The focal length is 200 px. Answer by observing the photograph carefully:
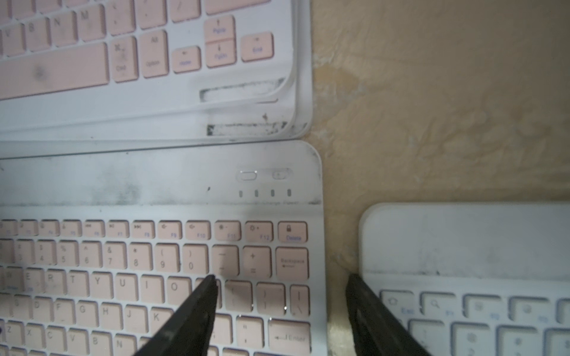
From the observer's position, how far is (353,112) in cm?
9.7

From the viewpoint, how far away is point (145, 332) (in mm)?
120

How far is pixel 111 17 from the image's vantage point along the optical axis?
0.318 feet

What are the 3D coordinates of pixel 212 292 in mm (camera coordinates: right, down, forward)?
(-31, 49, 91)

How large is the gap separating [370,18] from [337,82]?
0.101 feet

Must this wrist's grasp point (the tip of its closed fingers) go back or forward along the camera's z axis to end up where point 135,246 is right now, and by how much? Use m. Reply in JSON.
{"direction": "forward", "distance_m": 0.023}

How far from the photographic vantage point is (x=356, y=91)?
0.316 ft

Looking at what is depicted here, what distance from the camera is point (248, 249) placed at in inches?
4.23

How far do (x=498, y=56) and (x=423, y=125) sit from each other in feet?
0.13

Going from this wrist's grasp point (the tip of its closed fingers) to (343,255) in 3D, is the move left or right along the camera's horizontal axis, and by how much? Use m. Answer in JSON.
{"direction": "right", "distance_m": 0.031}

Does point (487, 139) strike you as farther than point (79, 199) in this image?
No

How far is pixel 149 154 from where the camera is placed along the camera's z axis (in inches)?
4.45

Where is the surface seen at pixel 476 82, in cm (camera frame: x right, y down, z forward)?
(8.7, -3.9, 8.8)

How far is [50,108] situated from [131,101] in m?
0.05

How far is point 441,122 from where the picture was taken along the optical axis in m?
0.09

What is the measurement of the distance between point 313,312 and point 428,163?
0.291 feet

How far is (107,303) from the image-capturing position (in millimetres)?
124

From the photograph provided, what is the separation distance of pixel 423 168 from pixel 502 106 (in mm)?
40

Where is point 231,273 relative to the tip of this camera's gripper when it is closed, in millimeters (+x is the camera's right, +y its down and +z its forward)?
(-28, -1, 14)

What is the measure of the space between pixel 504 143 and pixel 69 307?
10.07 inches

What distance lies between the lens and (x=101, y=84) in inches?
3.94

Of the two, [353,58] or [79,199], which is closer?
[353,58]

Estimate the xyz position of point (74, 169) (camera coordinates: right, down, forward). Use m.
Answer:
(-0.127, -0.004, 0.122)

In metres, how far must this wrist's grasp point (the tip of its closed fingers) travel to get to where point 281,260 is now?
0.01
